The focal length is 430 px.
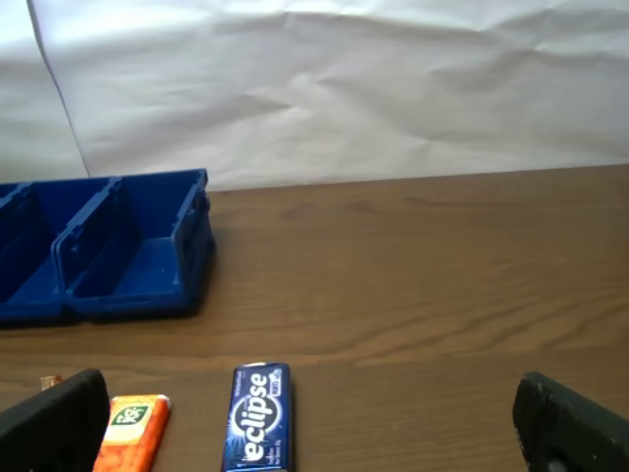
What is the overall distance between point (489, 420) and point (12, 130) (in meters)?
0.64

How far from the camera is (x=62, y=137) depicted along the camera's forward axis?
569 mm

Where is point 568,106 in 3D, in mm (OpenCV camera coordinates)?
(352, -179, 594)

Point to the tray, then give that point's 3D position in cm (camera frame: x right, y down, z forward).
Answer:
(135, 268), at (-18.9, 3.4, 45.3)

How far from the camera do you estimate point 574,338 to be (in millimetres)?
337

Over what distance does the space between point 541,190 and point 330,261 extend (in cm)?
32.6

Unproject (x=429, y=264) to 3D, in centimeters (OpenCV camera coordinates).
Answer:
(11.7, 2.9, 43.9)

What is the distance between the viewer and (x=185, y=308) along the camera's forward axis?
368mm

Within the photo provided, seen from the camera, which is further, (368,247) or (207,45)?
(207,45)

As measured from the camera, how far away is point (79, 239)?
1.212 feet

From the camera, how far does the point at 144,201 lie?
1.581 feet

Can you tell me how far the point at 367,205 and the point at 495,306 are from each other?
0.763 ft

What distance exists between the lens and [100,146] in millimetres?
578

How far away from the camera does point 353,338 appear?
35.0cm

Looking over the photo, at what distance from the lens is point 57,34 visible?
19.90 inches

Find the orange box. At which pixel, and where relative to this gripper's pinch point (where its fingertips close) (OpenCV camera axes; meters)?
(135,426), offset (-0.113, 0.088, 0.168)

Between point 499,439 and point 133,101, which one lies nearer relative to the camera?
point 499,439

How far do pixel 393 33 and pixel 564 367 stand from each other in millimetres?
414

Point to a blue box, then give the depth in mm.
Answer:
[258,418], 260 mm

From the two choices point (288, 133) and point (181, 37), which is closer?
point (181, 37)
